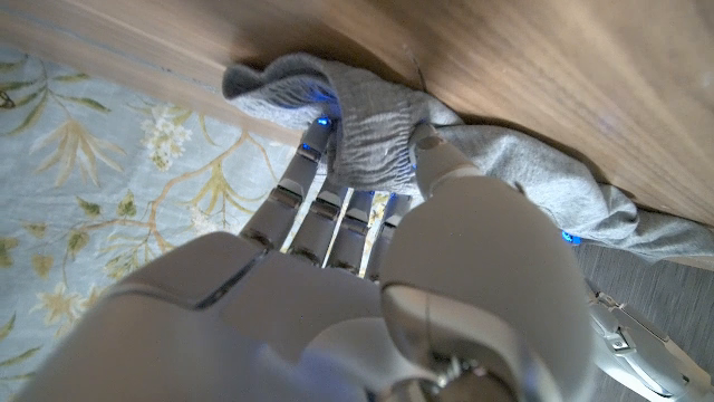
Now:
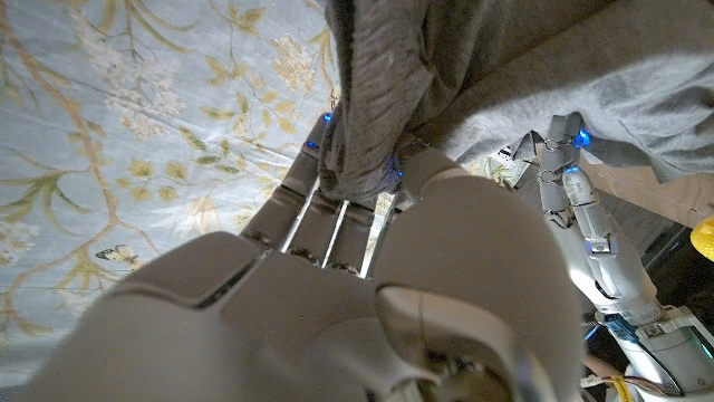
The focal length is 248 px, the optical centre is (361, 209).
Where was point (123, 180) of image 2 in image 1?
hidden
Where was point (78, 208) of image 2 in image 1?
hidden
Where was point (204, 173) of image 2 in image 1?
hidden
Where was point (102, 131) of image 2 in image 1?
hidden
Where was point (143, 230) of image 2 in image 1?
hidden
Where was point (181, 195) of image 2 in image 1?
hidden
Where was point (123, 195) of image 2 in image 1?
hidden
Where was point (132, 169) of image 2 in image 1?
hidden
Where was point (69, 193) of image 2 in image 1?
hidden
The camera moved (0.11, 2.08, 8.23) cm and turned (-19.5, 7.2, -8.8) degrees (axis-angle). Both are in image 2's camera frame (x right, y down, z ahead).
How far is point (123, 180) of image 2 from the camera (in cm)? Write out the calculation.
In image 1: hidden, so can't triangulate
Depth by eye ≈ 41.6 cm
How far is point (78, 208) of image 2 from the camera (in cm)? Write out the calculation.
In image 1: hidden, so can't triangulate
Depth by eye ≈ 40.6 cm
